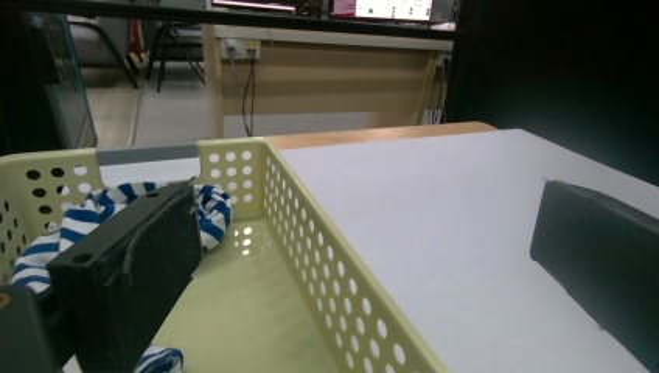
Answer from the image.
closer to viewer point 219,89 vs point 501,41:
point 501,41
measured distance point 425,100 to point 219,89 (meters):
1.18
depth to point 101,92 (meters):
2.83
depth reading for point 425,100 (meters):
2.02
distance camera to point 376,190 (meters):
0.43
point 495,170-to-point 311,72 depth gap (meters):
1.16
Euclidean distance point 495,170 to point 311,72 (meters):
1.33
